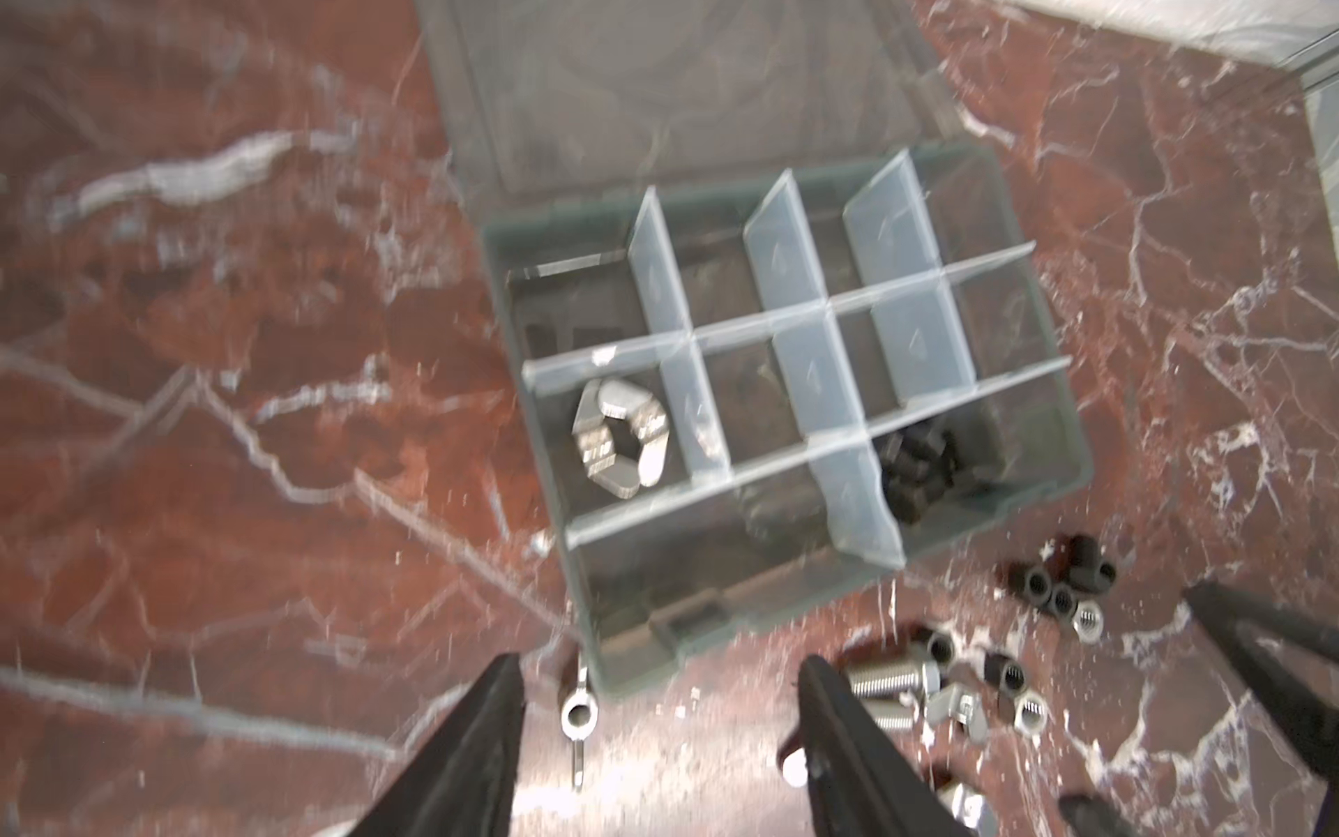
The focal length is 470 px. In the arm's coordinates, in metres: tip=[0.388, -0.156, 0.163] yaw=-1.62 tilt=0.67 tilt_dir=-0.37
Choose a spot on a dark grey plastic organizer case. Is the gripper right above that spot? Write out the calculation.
Dark grey plastic organizer case: pixel (820, 306)
Spot straight below the gripper: (588, 574)
Gap right in the image ≈ 0.102 m
Gap up in the image ≈ 0.120 m
Image right, in the arm's axes = (cos(yaw), sin(yaw)) = (cos(-1.62), sin(-1.62)) = (-0.049, -0.999)
Image up, in the arm's axes = (-sin(yaw), cos(yaw)) = (0.999, -0.049)
Move = gap right × image right + gap up × image up = 0.102 × (-0.049, -0.999) + 0.120 × (0.999, -0.049) = (0.115, -0.108) m
New position = tip + move = (0.388, -0.156) + (0.115, -0.108) = (0.503, -0.264) m
Length of the move = √(0.115² + (-0.108)²) = 0.158 m
Lined up (within 0.02 m)? 0.158 ≥ 0.02, so no
